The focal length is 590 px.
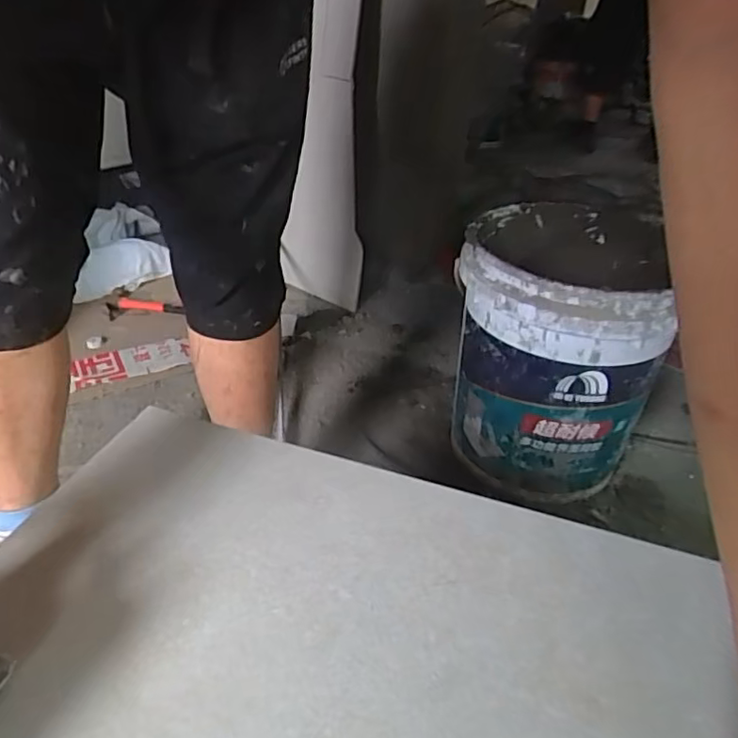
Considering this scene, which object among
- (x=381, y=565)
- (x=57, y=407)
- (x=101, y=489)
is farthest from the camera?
(x=57, y=407)

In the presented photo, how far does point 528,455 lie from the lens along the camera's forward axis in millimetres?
815

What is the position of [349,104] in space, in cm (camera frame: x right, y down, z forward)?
(-3.8, -52.6, 118.7)

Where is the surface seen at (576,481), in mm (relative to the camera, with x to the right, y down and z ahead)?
(292, 158, 829)

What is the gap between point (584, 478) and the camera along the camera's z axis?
82.9 cm

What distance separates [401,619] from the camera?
1.149ft

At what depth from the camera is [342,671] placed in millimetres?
323

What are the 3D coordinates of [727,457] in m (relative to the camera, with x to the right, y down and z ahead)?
(0.095, 0.023, 0.157)

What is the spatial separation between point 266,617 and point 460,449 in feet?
1.98

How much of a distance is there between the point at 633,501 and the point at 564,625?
0.59 m

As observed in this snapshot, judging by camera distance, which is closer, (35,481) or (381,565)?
(381,565)

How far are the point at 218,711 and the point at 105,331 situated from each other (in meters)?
1.07

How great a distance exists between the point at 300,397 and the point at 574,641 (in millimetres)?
780

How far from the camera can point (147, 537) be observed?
0.39m

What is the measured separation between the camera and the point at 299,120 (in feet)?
1.90

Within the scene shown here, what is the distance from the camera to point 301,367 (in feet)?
3.76

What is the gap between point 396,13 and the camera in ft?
3.70

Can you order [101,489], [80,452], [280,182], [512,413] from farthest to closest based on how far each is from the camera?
[80,452] → [512,413] → [280,182] → [101,489]

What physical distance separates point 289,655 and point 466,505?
163mm

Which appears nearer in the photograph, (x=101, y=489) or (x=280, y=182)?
(x=101, y=489)

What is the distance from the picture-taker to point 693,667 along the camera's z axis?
1.077 ft

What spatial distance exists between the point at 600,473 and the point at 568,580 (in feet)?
1.61

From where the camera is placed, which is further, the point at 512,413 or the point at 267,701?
the point at 512,413
